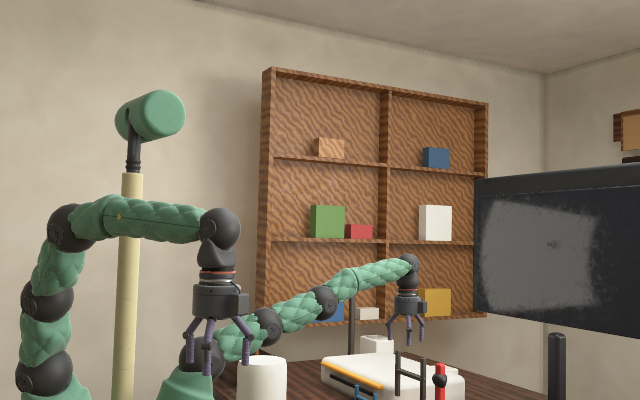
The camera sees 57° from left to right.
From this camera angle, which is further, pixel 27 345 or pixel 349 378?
pixel 349 378

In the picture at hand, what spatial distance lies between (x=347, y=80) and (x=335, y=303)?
2284mm

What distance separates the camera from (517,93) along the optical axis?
5.161 metres

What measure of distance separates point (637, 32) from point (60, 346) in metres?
4.339

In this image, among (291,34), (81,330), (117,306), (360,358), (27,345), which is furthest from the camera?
(291,34)

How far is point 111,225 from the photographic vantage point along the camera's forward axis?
43.17 inches

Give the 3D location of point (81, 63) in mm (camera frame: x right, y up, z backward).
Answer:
(-1413, 809, -3483)

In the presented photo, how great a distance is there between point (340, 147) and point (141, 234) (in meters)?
2.639

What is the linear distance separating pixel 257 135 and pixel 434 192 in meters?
1.292

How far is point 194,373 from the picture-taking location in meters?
1.424

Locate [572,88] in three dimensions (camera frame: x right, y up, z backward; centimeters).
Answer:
(216.7, 95.7, -504.2)

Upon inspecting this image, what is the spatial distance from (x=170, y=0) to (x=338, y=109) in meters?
1.276

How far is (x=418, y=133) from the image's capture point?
13.369 ft

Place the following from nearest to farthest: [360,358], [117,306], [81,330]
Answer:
[117,306] < [360,358] < [81,330]

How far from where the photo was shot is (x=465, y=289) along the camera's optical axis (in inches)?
165.82

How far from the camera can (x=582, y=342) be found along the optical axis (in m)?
4.828

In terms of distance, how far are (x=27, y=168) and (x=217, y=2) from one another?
1.575 m

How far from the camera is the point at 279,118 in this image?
3583mm

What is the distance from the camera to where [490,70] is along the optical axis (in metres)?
5.022

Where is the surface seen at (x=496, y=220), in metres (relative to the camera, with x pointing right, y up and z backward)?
(0.791, -0.092, -2.632)

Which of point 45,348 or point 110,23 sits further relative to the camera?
point 110,23

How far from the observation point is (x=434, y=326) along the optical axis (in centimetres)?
462.3

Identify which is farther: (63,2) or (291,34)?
(291,34)
